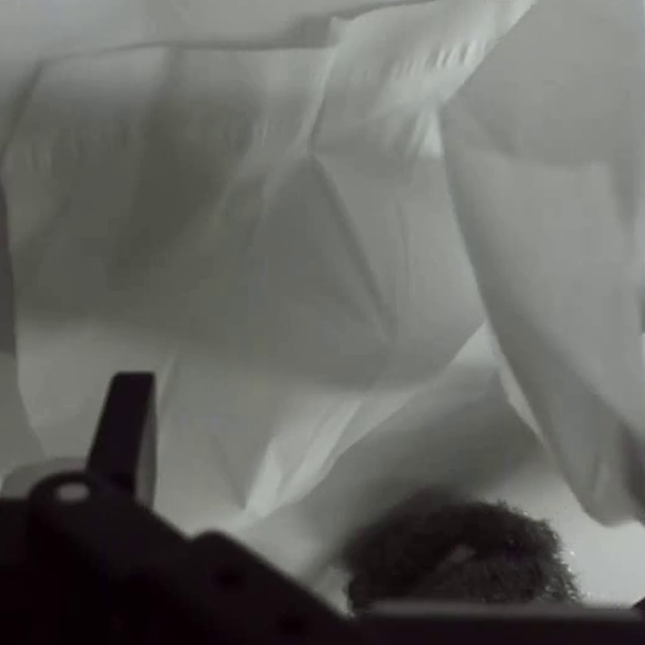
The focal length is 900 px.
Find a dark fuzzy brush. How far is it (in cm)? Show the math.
Location: (455, 549)
Edges: (346, 559), (561, 549)
Size in pixels = √((561 − 346)² + (559 − 549)²) = 215 px
True size ≈ 9.4 cm
Distance from the camera = focal length × true size ÷ size in pixels = 900 × 9.4 ÷ 215 = 39.3 cm
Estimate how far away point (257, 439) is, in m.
0.245
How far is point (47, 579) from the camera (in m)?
0.112
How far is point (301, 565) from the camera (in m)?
0.399
